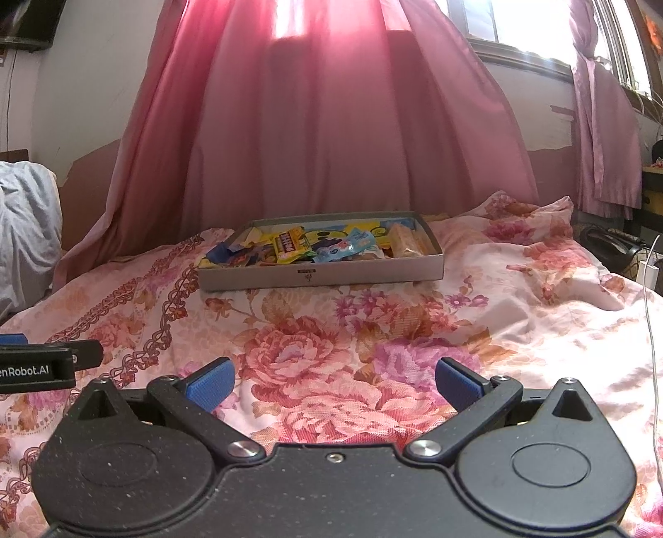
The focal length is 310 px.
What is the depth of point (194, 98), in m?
0.62
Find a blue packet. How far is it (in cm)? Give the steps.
Pixel: (360, 240)
Edge pixels: (315, 262), (371, 233)
Apparent span = √((371 - 315)² + (262 - 233)²) = 63 px
Actual span ≈ 9.0 cm
Depth = focal length × actual span / apparent span = 310 × 9.0 / 63 = 44.3 cm
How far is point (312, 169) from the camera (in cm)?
75.8
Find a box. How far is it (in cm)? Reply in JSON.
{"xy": [422, 267], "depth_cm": 39.8}
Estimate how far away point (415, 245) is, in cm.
43.7
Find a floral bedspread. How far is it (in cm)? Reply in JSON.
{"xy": [332, 365], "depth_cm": 34.4}
